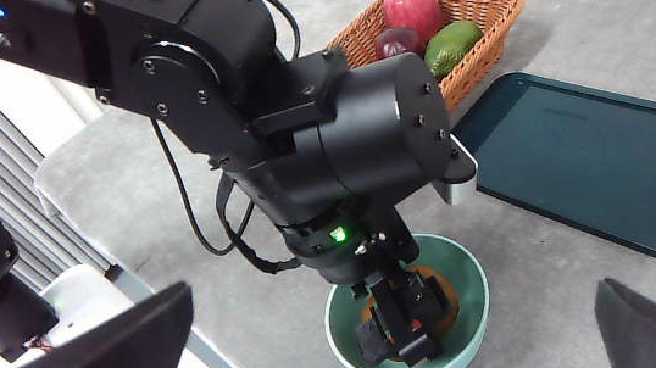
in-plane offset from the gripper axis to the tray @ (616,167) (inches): right: 8 / down: 4
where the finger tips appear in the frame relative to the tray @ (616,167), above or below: below
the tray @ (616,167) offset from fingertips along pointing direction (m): 0.35
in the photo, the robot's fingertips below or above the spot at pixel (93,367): above
